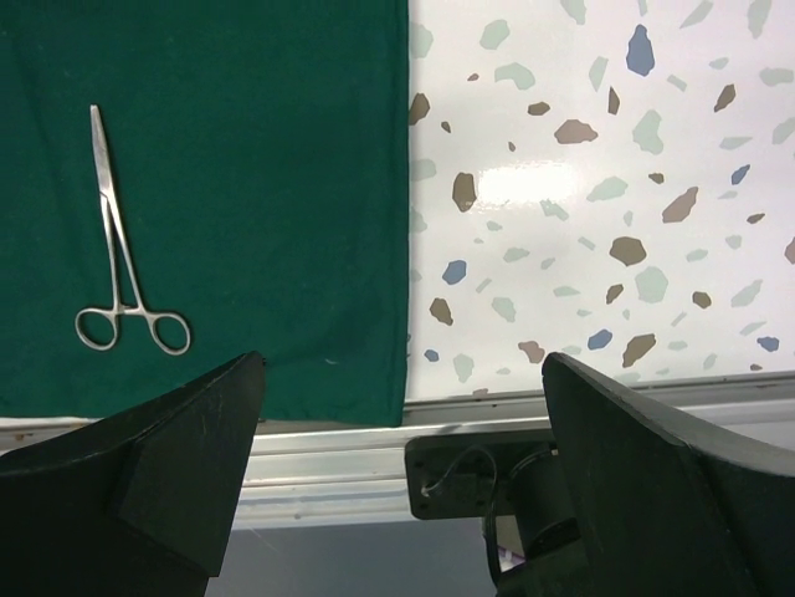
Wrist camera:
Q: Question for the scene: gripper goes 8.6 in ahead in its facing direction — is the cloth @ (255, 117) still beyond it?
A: nope
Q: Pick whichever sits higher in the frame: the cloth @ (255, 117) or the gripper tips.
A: the cloth @ (255, 117)
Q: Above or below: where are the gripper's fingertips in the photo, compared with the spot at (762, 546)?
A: above
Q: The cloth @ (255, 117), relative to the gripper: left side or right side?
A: left
